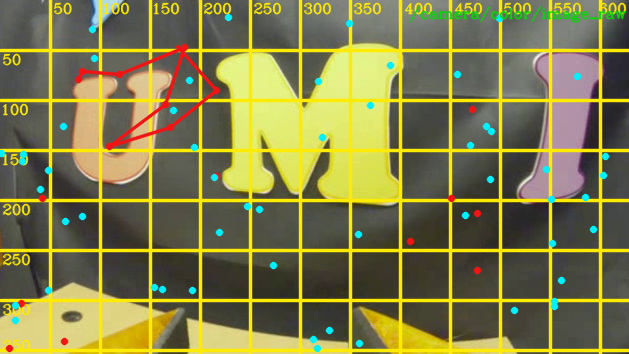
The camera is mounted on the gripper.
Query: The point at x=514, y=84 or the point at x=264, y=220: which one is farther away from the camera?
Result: point at x=264, y=220
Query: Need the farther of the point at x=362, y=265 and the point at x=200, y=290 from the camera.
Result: point at x=200, y=290
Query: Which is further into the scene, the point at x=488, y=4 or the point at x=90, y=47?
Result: point at x=90, y=47
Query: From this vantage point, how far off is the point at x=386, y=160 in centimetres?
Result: 56.2
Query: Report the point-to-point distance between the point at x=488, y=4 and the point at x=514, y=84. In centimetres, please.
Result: 17.3
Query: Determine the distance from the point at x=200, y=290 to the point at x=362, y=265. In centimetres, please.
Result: 39.1
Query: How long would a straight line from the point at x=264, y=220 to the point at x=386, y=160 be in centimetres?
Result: 27.0
